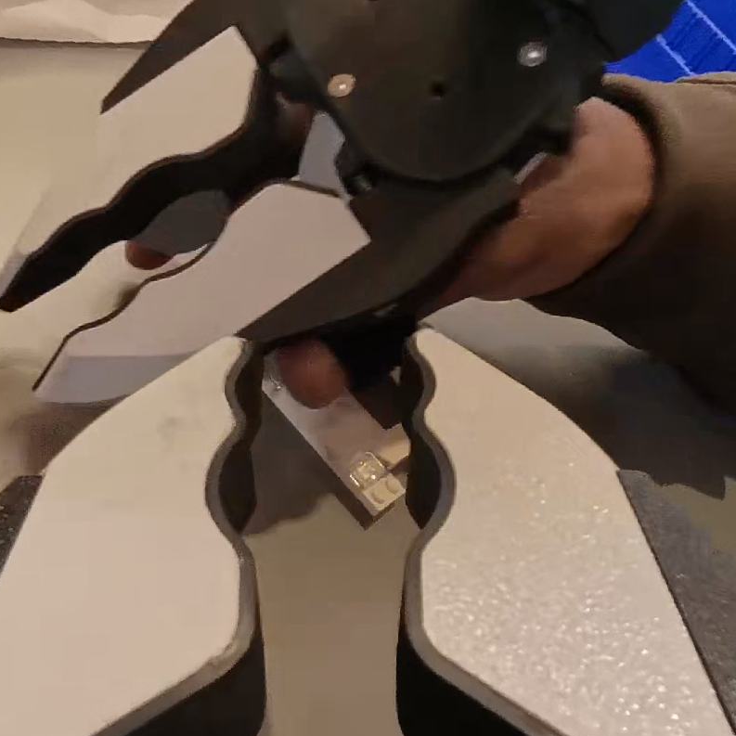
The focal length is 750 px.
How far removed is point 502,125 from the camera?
0.16m

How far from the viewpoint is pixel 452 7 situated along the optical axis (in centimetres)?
17.1

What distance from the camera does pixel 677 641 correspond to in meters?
0.07

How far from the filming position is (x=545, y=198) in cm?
20.0

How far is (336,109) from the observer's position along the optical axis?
0.17 metres

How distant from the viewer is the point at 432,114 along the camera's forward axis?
166 millimetres

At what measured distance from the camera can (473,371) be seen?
0.12 metres

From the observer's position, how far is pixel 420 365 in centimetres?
11.7

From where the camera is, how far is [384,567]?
8.61 inches
